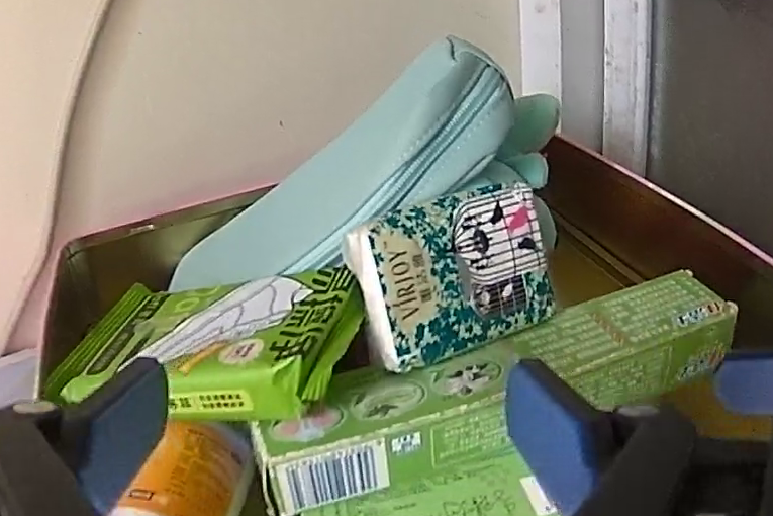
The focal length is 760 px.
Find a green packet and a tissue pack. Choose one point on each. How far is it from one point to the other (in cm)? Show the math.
Green packet: at (231, 345), depth ≈ 26.3 cm
Tissue pack: at (454, 284), depth ≈ 26.6 cm
Difference in the image plane ≈ 8.1 cm
Depth difference = 26.6 - 26.3 = 0.3 cm
Distance = sqrt(difference in the image plane^2 + depth difference^2) = sqrt(8.1^2 + 0.3^2) = 8.1 cm
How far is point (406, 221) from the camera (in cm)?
26.3
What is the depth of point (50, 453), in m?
0.089
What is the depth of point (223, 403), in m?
0.252
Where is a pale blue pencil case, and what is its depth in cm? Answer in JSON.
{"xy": [353, 173], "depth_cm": 32.3}
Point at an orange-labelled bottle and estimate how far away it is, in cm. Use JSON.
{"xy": [181, 487], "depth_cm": 24.2}
